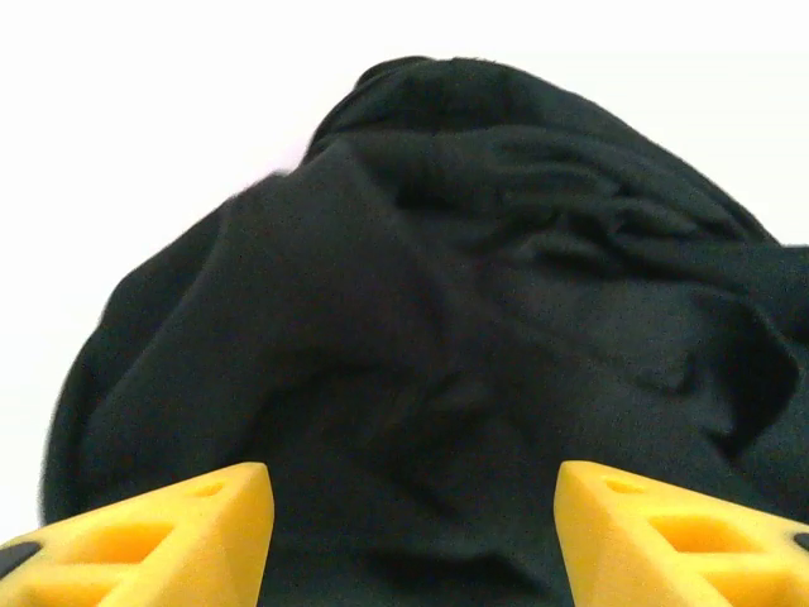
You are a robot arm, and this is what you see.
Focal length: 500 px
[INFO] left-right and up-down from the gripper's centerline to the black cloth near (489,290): Right by 27mm, up by 0mm.
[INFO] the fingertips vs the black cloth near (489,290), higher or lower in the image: Lower.
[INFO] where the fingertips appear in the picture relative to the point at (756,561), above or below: Above.
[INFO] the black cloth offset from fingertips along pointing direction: 90mm.
